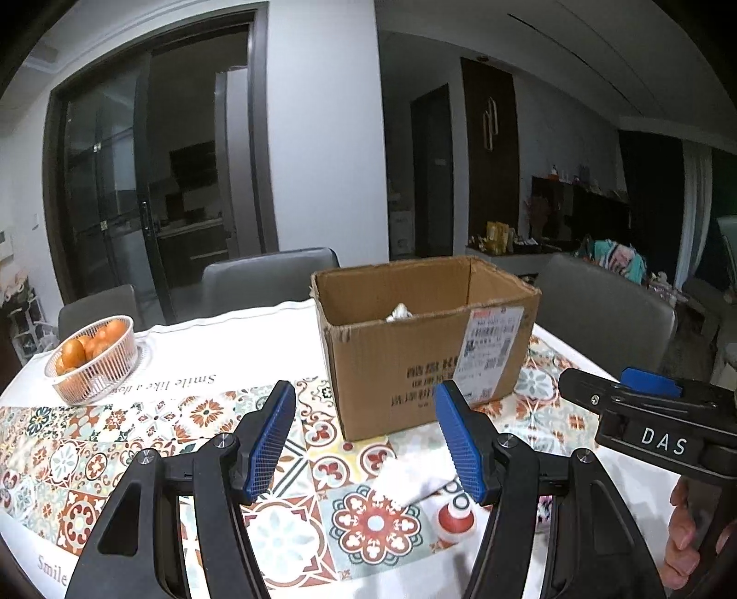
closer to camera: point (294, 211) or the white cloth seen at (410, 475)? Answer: The white cloth seen at (410, 475)
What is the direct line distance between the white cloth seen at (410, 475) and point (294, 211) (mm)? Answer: 1349 mm
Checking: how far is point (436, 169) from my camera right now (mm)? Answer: 2872 mm
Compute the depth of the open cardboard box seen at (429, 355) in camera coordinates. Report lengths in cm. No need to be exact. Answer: 26 cm
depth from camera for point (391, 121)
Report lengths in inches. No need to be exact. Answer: 128 in
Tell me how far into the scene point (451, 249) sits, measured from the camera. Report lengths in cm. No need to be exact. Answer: 291 cm
